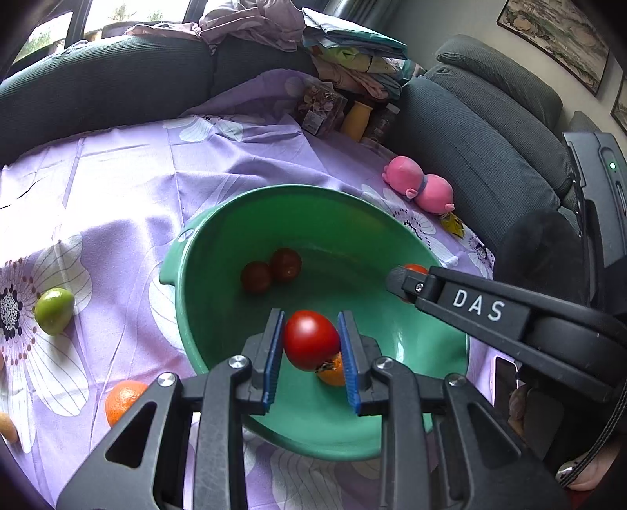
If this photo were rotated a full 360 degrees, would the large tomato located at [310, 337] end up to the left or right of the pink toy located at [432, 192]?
left

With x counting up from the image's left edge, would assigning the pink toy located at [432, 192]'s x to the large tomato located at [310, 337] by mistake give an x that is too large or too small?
too large

